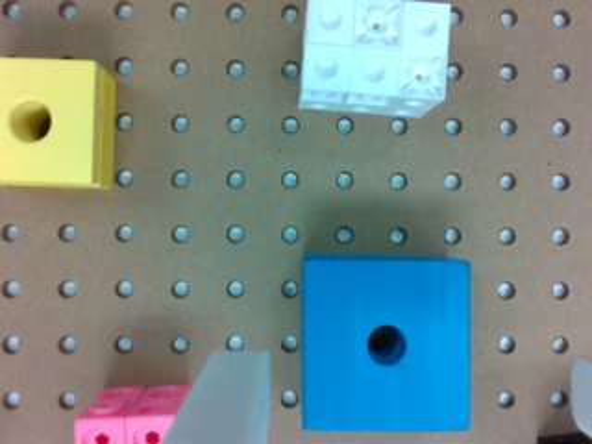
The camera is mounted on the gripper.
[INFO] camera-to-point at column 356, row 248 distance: 0.265 m
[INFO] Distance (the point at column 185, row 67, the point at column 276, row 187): 0.070 m
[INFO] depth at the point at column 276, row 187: 0.263 m
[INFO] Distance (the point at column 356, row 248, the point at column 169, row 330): 0.094 m
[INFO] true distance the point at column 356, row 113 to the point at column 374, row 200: 0.041 m
